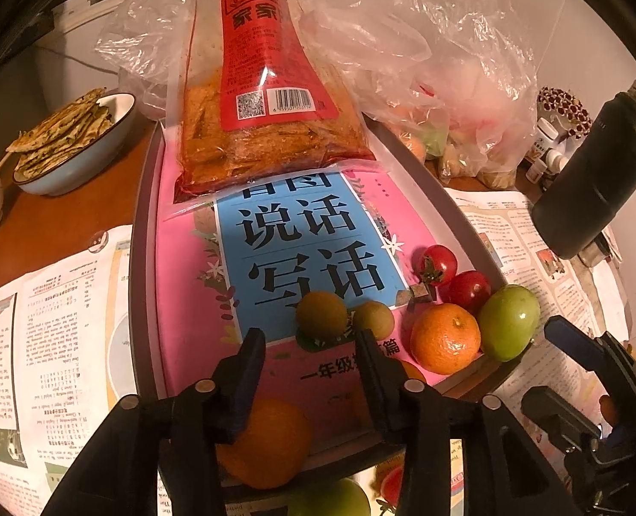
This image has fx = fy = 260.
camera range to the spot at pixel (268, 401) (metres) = 0.089
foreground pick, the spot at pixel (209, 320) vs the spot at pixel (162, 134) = spot at pixel (209, 320)
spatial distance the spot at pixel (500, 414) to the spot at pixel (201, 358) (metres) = 0.140
